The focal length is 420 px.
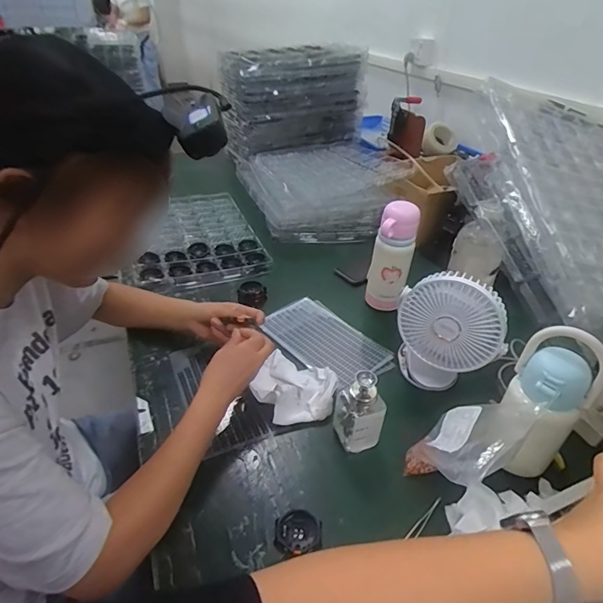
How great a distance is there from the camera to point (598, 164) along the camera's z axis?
0.75 meters

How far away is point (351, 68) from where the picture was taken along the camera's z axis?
4.515 ft

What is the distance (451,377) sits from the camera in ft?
2.27

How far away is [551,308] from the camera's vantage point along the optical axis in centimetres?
61.0

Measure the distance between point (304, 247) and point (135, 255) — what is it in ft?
1.97

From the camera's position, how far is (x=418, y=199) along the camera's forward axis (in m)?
1.03

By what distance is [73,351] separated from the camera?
72.77 inches

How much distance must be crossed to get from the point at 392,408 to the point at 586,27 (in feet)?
4.04

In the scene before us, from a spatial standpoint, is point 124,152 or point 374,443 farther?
point 374,443

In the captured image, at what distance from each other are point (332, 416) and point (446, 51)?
54.65 inches

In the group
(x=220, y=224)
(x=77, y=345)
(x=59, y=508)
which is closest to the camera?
(x=59, y=508)

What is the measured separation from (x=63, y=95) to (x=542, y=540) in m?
0.45

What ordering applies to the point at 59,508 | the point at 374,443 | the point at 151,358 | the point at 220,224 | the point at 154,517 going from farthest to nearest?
1. the point at 220,224
2. the point at 151,358
3. the point at 374,443
4. the point at 154,517
5. the point at 59,508

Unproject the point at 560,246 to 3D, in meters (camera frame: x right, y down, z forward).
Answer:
(0.346, -0.074, 0.563)

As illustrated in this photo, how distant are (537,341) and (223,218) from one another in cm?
86.0

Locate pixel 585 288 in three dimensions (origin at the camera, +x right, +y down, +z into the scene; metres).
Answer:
(0.383, -0.018, 0.566)

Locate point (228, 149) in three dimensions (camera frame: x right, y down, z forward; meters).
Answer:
(-0.277, -0.574, 1.589)

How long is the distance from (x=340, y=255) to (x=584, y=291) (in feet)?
2.09

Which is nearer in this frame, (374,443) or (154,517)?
(154,517)

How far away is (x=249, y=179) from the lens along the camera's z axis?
1.23m

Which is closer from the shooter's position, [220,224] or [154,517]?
[154,517]

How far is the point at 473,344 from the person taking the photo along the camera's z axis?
610 millimetres

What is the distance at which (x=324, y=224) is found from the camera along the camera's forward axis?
1055 millimetres
